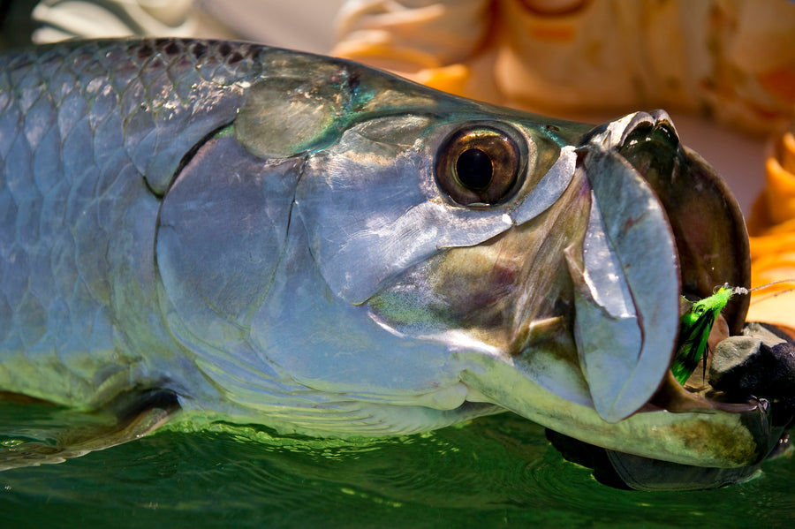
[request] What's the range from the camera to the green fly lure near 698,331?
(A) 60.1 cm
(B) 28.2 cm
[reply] (A)
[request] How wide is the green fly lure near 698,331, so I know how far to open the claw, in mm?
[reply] 17 mm
